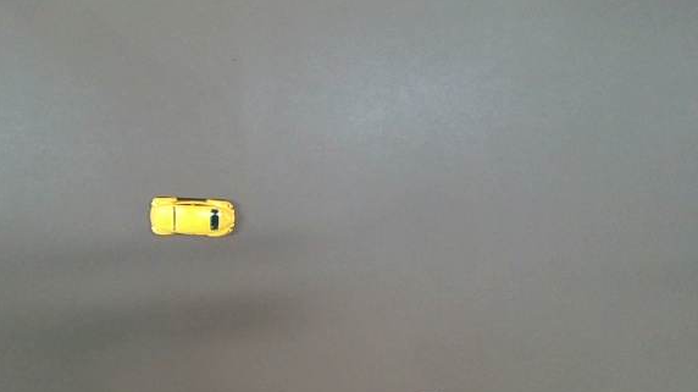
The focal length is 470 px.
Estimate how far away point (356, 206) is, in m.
0.60
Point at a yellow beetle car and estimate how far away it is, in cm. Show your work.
Position in the image: (192, 216)
Endpoints: (150, 215), (234, 217)
Size in pixels = √((234 − 150)² + (217 − 215)²) = 84 px
Real size ≈ 10.2 cm
Distance = focal length × real size / size in pixels = 470 × 10.2 / 84 = 57.1 cm
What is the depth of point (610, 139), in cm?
58.5
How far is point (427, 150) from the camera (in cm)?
59.1
